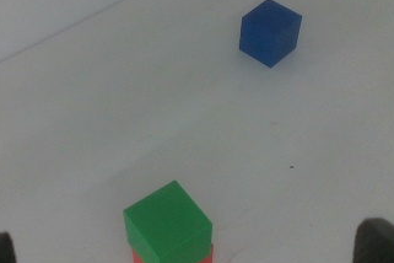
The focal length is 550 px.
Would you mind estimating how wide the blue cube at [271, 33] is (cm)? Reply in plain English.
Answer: The blue cube at [271, 33] is approximately 7.4 cm in width.
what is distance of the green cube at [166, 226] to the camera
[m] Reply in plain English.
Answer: Seen from the camera, the green cube at [166, 226] lies at a depth of 0.419 m.
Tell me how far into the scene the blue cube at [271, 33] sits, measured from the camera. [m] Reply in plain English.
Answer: Seen from the camera, the blue cube at [271, 33] lies at a depth of 0.631 m.
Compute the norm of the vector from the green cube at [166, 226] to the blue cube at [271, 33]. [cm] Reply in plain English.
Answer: Taking depth into account, the green cube at [166, 226] and the blue cube at [271, 33] are 30.2 cm apart.
